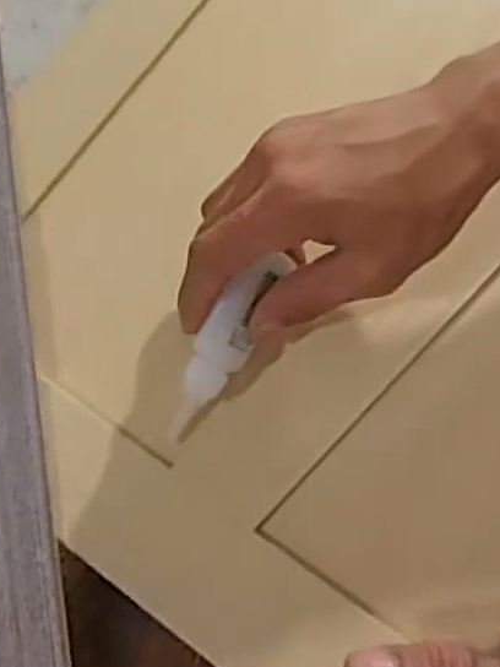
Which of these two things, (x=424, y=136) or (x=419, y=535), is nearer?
(x=424, y=136)

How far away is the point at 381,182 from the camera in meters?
0.306

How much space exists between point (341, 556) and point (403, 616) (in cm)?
3.0

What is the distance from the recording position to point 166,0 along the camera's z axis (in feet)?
1.378

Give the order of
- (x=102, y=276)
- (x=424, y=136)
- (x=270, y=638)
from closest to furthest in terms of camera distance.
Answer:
(x=424, y=136), (x=270, y=638), (x=102, y=276)

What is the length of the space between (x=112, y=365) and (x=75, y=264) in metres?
0.052

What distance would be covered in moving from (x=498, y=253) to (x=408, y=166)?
0.106 metres

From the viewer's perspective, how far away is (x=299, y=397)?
1.249 feet

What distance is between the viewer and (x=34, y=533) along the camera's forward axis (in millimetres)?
349

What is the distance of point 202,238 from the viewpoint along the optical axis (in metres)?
0.324

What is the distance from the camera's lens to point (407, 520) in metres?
0.371

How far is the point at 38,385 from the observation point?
1.202ft

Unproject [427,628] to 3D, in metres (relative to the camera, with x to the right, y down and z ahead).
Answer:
(0.065, 0.107, 0.358)

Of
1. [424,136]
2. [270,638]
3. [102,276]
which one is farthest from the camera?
[102,276]

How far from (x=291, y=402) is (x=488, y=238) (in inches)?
4.70

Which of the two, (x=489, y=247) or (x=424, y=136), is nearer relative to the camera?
(x=424, y=136)

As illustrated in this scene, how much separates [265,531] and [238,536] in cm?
1.1

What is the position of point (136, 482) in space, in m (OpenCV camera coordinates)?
(-0.049, 0.060, 0.362)

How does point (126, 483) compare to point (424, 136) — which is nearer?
point (424, 136)

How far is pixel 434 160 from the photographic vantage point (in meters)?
0.309

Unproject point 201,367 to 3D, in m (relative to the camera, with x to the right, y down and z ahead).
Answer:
(-0.021, 0.012, 0.356)

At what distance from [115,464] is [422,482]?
0.128m

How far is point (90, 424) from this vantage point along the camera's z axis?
36.6 centimetres
